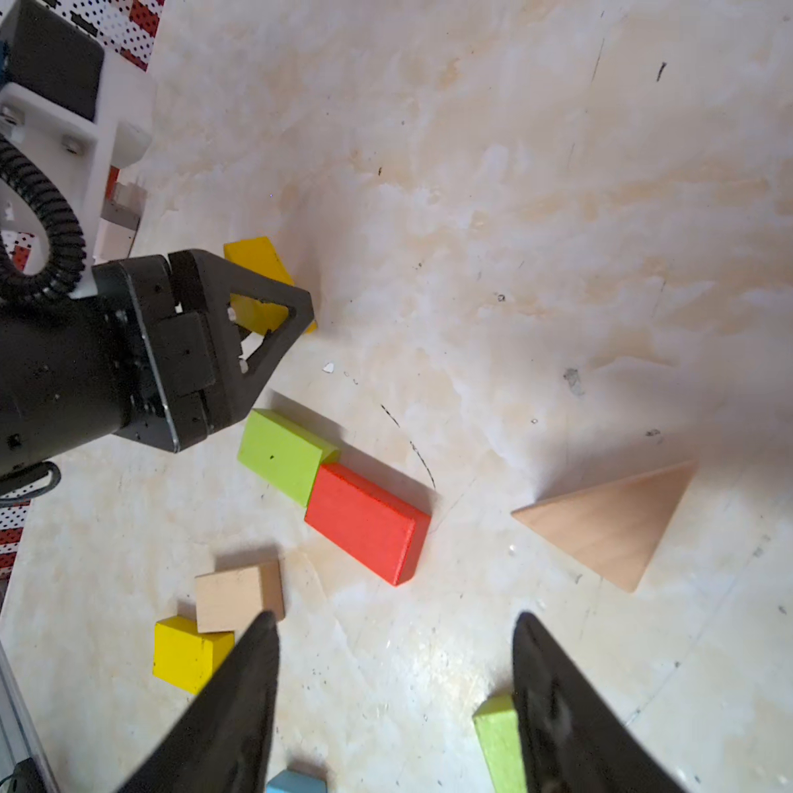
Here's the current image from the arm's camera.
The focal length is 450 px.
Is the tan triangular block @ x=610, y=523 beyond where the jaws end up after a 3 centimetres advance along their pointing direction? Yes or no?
Yes
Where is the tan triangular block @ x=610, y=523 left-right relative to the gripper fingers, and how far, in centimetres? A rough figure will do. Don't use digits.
Seven centimetres right
